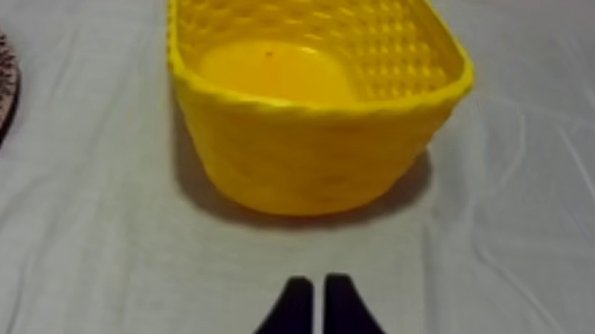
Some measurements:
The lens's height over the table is 25.6 cm.
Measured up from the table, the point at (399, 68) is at 4.7 cm.
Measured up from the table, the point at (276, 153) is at 6.5 cm.
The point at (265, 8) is 3.5 cm above the table.
